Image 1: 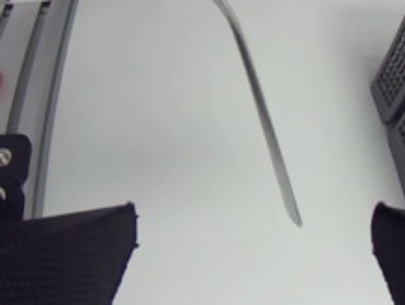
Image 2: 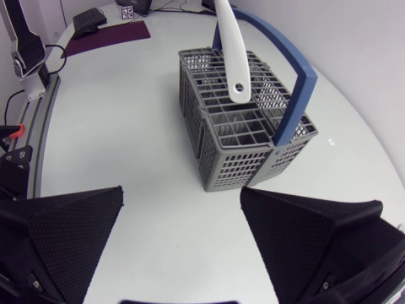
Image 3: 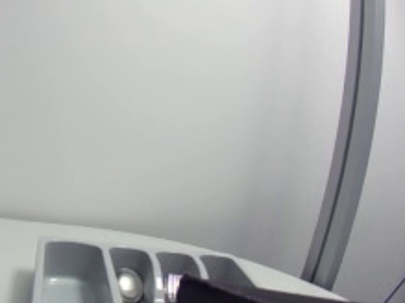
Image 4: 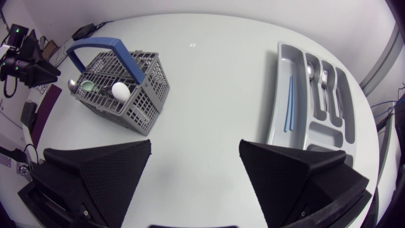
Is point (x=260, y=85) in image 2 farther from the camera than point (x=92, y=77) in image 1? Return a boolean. false
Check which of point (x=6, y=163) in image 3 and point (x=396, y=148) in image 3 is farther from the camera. point (x=396, y=148) in image 3
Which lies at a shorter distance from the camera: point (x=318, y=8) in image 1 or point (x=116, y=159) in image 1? point (x=116, y=159) in image 1
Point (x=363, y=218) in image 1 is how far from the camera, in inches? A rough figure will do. 12 in
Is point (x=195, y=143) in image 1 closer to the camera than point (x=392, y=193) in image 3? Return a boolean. true
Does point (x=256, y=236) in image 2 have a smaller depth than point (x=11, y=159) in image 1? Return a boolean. true
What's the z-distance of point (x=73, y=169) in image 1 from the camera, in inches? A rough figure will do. 13 in
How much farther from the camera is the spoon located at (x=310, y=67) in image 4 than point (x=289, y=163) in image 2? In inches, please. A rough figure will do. 2 in
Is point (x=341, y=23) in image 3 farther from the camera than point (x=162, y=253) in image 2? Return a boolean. true
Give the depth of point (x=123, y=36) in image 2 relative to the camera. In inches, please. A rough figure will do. 23 in
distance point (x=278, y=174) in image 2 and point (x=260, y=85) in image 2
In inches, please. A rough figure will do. 6 in
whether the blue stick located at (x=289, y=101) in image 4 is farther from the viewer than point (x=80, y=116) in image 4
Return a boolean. false
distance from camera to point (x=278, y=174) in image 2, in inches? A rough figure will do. 13 in
